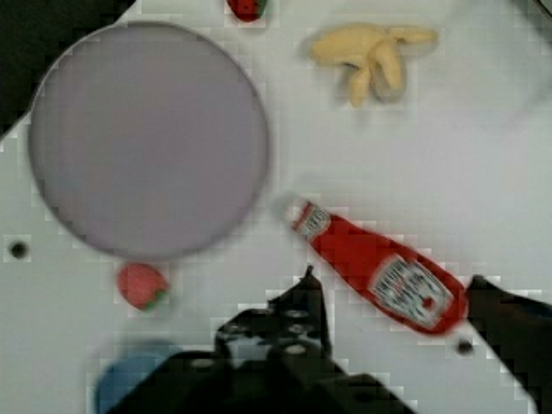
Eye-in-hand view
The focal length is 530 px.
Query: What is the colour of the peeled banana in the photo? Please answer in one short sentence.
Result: The peeled banana is pale yellow.
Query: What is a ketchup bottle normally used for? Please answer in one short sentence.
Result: It is used for storing and dispensing ketchup.
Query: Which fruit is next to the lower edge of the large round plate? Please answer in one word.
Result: Strawberry
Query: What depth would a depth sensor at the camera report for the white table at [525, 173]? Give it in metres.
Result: I'd estimate 0.560 m.
